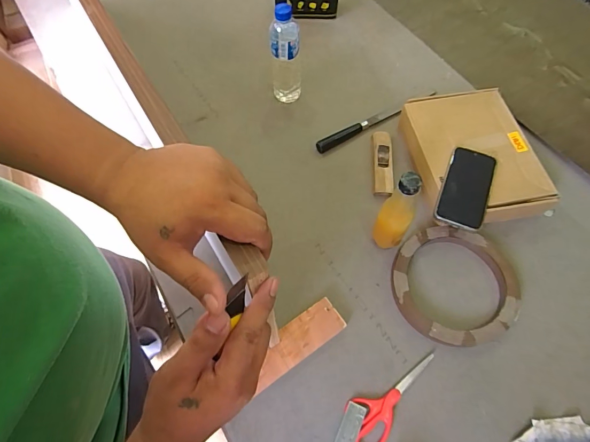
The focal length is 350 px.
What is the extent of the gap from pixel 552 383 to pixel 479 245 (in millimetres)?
232

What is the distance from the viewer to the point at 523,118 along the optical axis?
30.32 inches

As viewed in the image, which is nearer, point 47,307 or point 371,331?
point 47,307

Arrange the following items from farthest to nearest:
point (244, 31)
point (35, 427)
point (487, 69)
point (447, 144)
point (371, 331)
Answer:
1. point (244, 31)
2. point (487, 69)
3. point (447, 144)
4. point (371, 331)
5. point (35, 427)

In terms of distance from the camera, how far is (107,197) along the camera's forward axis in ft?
0.839

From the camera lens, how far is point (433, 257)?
0.643m

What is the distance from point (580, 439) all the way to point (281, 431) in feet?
1.403

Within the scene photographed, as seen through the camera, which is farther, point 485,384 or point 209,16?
point 209,16

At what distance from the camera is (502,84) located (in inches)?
31.98

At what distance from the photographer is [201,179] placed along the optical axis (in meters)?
0.254

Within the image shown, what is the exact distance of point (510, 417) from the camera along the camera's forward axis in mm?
522

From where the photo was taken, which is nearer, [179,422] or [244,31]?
[179,422]

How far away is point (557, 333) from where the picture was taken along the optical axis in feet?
1.911

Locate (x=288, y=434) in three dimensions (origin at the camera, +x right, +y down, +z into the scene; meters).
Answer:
(-0.010, 0.314, 0.521)

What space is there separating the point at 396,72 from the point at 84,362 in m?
0.820

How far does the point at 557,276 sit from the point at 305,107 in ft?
1.933

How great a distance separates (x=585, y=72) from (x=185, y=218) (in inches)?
39.89

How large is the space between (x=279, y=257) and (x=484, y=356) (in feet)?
1.213

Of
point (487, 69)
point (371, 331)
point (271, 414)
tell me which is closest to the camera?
point (271, 414)

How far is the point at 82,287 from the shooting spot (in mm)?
269

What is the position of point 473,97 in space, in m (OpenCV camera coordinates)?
(0.357, -0.247, 0.708)

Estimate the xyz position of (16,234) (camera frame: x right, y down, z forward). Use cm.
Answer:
(-18.7, 0.9, 23.8)

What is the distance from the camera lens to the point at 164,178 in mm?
254
